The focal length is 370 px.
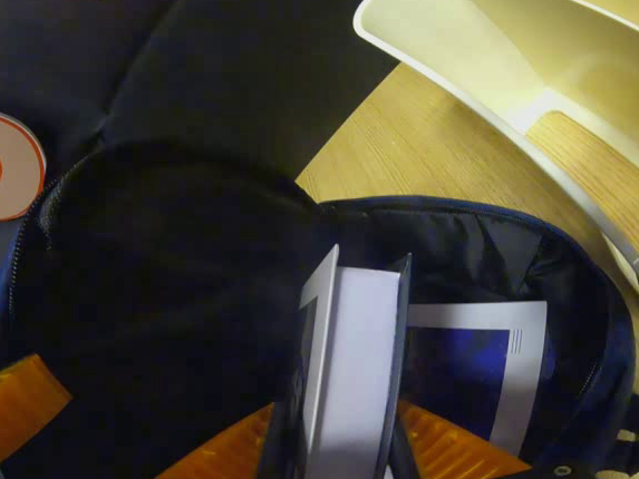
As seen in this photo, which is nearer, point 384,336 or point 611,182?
point 384,336

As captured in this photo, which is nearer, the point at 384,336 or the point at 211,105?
the point at 384,336

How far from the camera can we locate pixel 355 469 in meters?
0.092

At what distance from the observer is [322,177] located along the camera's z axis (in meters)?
0.485

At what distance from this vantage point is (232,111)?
1.339 feet

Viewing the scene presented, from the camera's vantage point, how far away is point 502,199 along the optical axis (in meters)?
0.259

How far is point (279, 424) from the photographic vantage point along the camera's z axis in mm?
114

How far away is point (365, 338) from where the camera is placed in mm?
111

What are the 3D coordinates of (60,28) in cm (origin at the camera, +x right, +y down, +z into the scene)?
(-26.7, -25.5, 23.0)

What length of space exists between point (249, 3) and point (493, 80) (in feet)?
0.876

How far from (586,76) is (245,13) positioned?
13.17 inches

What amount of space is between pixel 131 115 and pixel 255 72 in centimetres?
15.7

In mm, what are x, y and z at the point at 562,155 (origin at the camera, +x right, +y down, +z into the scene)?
(180, -72, 213)

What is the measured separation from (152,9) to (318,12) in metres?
0.184

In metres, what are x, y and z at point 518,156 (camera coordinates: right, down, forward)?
(0.165, -0.080, 0.257)

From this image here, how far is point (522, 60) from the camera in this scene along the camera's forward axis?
0.673 feet

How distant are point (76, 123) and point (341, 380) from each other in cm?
42.2

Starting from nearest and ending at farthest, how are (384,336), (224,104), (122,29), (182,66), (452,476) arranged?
(452,476), (384,336), (122,29), (182,66), (224,104)

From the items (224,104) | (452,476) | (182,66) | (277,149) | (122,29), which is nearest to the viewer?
(452,476)

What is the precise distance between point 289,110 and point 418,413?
0.428 metres

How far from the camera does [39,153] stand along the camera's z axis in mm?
329

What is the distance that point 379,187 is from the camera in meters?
0.389

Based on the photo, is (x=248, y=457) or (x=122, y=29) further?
(x=122, y=29)
